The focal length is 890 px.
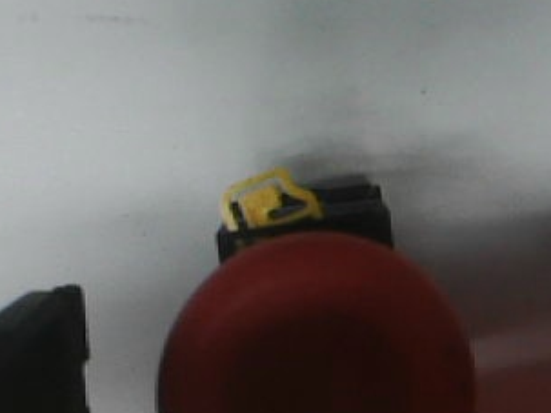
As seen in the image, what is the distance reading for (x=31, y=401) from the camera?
0.322ft

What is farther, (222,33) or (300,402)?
(222,33)

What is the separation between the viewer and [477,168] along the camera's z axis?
0.18 meters

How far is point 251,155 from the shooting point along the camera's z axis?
185mm

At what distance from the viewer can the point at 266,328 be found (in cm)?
10.9

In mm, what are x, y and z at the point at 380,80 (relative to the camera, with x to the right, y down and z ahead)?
(22, -26, 182)

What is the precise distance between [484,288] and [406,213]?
0.02 m

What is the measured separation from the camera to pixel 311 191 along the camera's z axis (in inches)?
7.17

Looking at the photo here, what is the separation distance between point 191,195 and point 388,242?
0.145ft

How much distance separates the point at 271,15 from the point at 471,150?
5.0 cm

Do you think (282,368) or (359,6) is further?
(359,6)

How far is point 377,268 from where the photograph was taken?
0.11m

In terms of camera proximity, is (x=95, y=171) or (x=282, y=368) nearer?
(x=282, y=368)

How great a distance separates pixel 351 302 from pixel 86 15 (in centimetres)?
10.1

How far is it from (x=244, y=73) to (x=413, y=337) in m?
0.09

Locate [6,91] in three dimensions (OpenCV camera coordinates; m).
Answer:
(-0.054, -0.023, 0.184)

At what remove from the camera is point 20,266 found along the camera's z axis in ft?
0.62

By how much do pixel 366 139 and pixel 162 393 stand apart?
8.5 cm

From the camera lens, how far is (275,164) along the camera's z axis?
0.18 meters

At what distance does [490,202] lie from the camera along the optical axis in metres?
0.18

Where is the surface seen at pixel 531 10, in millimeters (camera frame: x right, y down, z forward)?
(53, -41, 180)
